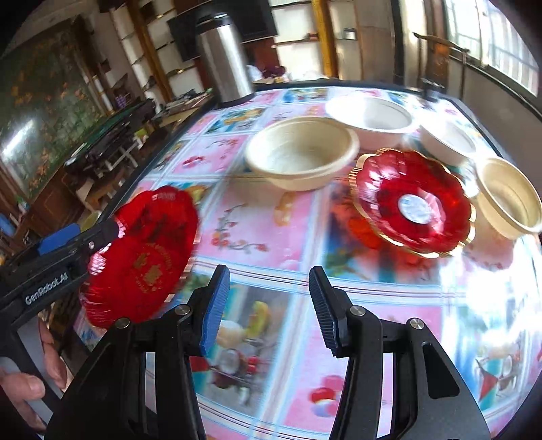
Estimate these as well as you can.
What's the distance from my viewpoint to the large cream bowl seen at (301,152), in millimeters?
311
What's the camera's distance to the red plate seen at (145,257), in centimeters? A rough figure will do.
25
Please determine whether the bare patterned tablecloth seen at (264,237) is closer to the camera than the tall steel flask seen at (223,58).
yes
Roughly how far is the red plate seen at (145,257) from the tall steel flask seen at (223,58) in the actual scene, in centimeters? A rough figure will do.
54
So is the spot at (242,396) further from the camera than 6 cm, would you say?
yes
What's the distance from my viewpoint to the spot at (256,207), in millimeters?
263
